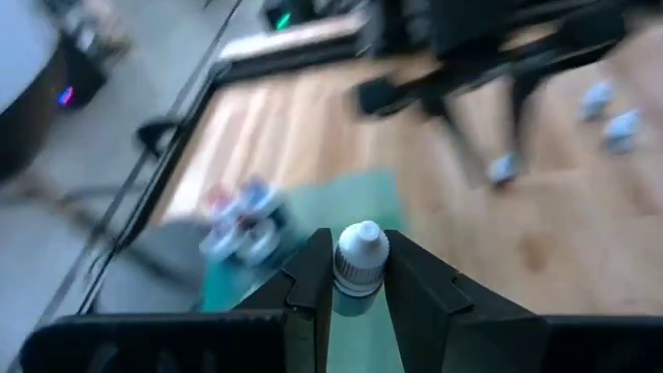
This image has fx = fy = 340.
Operator: Next, the distance between the surface at (x=148, y=221) and the bottle at pixel (x=361, y=258).
(A) 71.2 centimetres (B) 31.7 centimetres (C) 106.8 centimetres (D) 47.5 centimetres
Robot: (D)
Operator: Ranking the surface at (x=326, y=171) and the bottle at pixel (x=361, y=258) by distance from the camera, which comes out farther?
(A) the bottle at pixel (x=361, y=258) (B) the surface at (x=326, y=171)
Robot: (B)
Operator: From the camera, how far is the surface at (x=577, y=212)?
(A) 52.3 centimetres (B) 32.0 centimetres
Robot: (B)
